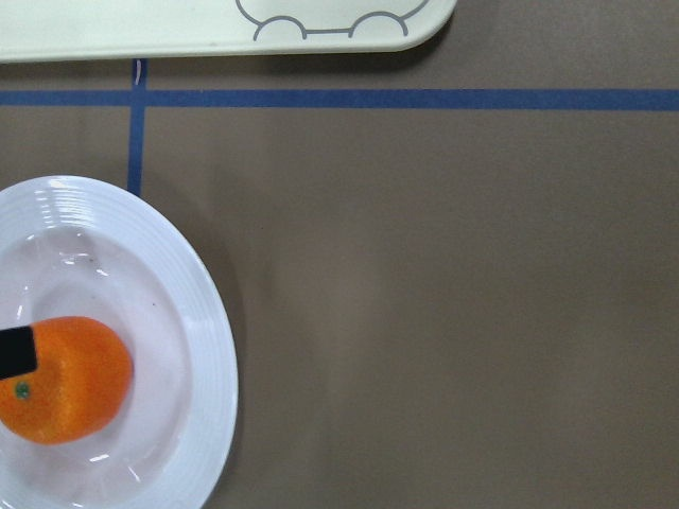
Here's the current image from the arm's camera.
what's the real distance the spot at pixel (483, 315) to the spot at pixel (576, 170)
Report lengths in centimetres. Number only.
8.6

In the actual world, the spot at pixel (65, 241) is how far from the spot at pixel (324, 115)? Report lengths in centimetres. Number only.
17.2

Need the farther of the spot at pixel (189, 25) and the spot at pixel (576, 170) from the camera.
spot at pixel (189, 25)

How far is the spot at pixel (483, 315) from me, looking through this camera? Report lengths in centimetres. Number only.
25.5

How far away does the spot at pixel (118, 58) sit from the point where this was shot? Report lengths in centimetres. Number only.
30.5

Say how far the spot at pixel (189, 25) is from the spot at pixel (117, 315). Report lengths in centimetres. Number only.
18.0

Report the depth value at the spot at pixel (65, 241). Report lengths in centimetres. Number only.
29.4

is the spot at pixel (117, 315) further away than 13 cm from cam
Yes

